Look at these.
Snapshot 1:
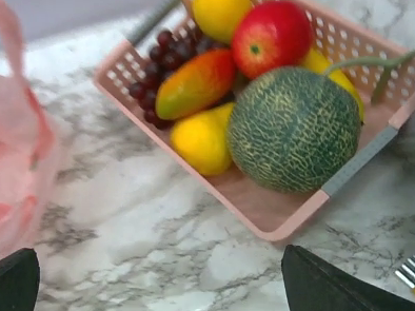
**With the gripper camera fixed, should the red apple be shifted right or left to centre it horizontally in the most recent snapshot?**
Left.

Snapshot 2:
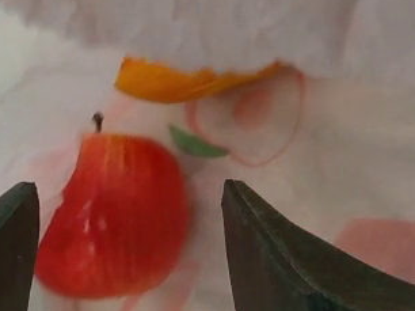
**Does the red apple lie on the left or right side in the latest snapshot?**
Left.

